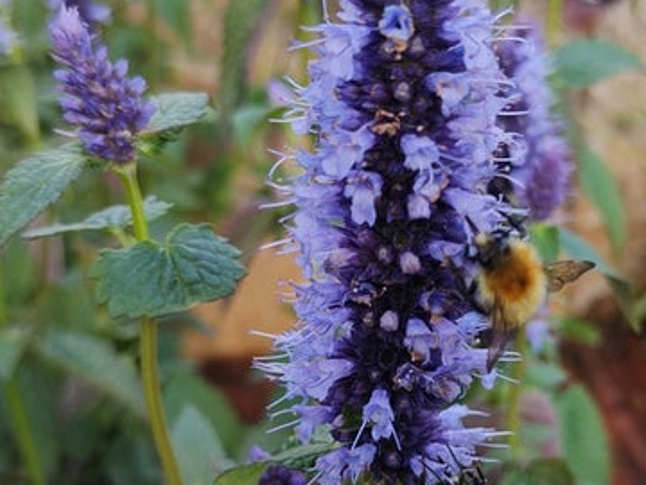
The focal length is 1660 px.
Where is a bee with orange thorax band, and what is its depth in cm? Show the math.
Pixel: (515, 284)
Edges: (487, 367), (533, 245)
Size in the image = √((533 − 487)² + (367 − 245)²) = 130 px
Real size ≈ 1.5 cm
Depth = focal length × real size ÷ size in the image = 1660 × 1.5 ÷ 130 = 19.2 cm
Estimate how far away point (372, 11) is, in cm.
17.8
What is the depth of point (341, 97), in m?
0.181
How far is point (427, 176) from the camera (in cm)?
17.7
